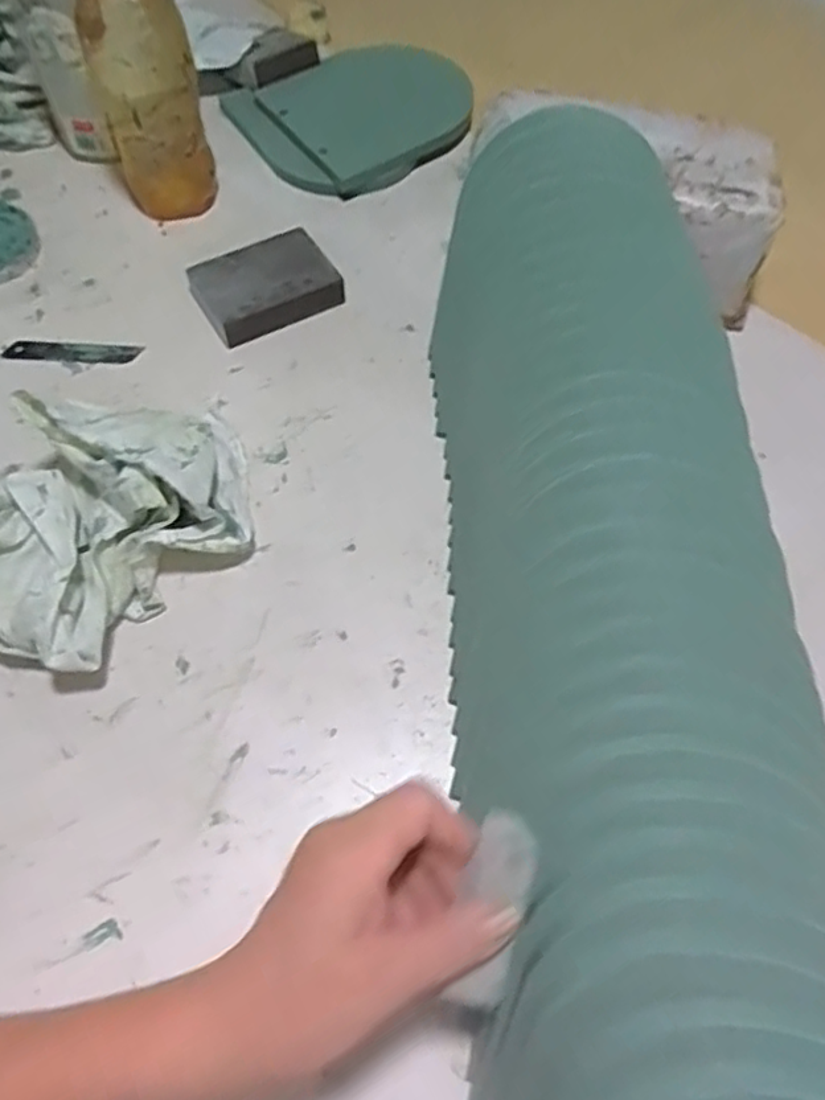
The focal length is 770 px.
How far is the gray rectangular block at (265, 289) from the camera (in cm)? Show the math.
Edges: (201, 311), (329, 260)
True size ≈ 10.5 cm
Size in the image = sqrt((329 - 201)^2 + (311 - 260)^2) = 138 px
Depth = focal length * true size / size in the image = 770 * 10.5 / 138 = 58.6 cm
